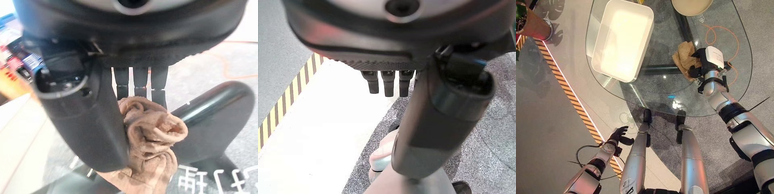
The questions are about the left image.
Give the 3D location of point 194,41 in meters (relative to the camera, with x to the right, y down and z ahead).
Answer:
(0.028, -0.026, 0.053)

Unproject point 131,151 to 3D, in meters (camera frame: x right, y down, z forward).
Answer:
(0.001, 0.036, 0.088)

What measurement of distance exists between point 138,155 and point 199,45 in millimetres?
78

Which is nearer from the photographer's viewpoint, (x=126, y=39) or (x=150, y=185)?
(x=126, y=39)

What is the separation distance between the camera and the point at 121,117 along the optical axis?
0.271 ft

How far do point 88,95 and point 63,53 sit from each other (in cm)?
2.0

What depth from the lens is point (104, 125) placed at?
6.7 centimetres

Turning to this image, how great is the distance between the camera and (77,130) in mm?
63

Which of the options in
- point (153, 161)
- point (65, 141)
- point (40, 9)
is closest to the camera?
point (40, 9)

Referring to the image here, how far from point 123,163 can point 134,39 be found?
76 millimetres

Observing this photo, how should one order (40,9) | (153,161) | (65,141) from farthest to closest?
(153,161) > (65,141) > (40,9)

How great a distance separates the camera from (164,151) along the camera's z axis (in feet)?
0.320

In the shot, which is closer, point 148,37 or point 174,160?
point 148,37

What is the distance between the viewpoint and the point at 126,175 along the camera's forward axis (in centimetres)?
10.1

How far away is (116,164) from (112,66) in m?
0.064

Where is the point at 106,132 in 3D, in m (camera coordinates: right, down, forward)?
(-0.013, 0.018, 0.069)

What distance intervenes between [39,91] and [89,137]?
0.033 meters

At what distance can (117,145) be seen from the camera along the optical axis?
0.077m

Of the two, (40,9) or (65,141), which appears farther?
(65,141)

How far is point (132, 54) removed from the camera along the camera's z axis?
0.195 ft

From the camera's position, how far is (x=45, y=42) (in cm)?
5.1

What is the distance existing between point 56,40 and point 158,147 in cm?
8.5

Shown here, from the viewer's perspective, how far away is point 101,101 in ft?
0.203
